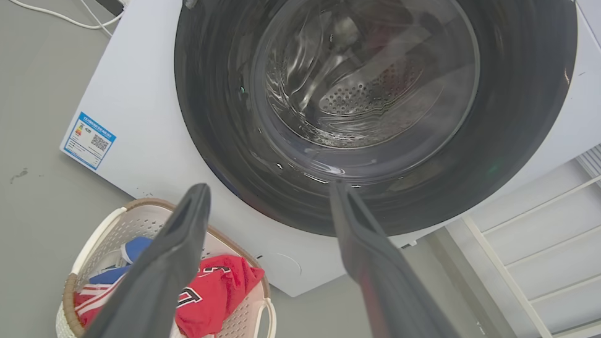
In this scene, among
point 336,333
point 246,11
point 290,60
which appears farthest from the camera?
point 336,333

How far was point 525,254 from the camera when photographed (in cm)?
174.8

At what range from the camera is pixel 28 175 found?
1.665 ft

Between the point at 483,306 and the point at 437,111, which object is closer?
the point at 437,111

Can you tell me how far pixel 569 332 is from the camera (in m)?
1.556

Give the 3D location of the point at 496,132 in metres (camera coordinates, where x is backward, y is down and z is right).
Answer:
(-0.418, -0.049, 0.263)

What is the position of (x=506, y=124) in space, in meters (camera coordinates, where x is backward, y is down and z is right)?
(-0.408, -0.059, 0.271)

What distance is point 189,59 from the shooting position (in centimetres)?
39.2

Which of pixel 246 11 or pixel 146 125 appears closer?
pixel 246 11

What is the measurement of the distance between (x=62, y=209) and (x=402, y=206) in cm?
59.8

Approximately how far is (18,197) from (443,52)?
0.706 meters

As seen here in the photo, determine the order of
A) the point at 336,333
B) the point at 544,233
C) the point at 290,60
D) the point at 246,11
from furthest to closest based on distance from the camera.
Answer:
the point at 544,233
the point at 336,333
the point at 290,60
the point at 246,11

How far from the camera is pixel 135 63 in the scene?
0.434 m

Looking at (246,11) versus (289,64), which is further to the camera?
(289,64)

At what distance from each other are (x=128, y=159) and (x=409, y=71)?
0.500 metres

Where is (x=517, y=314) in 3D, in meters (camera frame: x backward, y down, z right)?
(-1.724, 0.828, 1.226)

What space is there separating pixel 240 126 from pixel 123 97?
0.199m

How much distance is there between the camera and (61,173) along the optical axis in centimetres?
55.1

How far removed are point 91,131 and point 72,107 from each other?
21.6 cm

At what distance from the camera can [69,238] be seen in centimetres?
49.8

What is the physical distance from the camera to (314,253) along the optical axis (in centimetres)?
64.7

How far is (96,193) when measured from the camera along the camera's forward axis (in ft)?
1.892
